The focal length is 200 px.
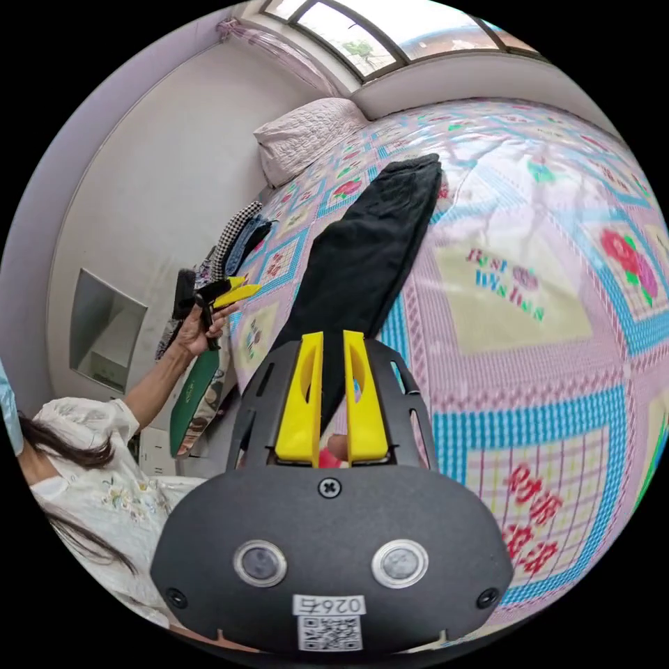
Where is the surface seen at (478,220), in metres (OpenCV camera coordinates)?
(0.190, -0.158, 0.189)

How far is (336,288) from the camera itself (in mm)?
275

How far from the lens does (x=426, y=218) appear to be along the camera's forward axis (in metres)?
0.24

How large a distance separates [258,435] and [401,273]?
230 mm

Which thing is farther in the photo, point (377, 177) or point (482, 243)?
point (377, 177)

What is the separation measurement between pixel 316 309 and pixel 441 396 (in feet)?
0.66

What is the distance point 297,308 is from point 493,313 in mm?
274

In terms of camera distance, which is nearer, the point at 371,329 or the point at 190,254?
the point at 371,329

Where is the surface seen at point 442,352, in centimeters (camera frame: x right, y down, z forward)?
(10.3, 1.1, 17.3)

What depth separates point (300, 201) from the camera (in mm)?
681

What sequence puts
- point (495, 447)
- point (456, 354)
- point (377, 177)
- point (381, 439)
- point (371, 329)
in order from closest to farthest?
point (381, 439)
point (495, 447)
point (456, 354)
point (371, 329)
point (377, 177)

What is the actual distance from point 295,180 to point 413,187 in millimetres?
1116

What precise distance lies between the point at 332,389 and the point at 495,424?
0.17m

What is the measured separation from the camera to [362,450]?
0.06 metres

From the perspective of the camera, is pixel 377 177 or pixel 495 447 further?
pixel 377 177

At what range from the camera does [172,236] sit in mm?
1188

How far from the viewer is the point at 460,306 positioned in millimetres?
175

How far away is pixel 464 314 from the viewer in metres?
0.17

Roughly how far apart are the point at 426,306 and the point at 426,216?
0.15 meters

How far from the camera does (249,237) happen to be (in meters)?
0.73

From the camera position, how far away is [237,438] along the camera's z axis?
63 mm

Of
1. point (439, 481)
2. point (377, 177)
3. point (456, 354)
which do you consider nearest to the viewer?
point (439, 481)

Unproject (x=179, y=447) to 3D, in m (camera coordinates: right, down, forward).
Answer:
(-1.494, 1.023, 1.367)
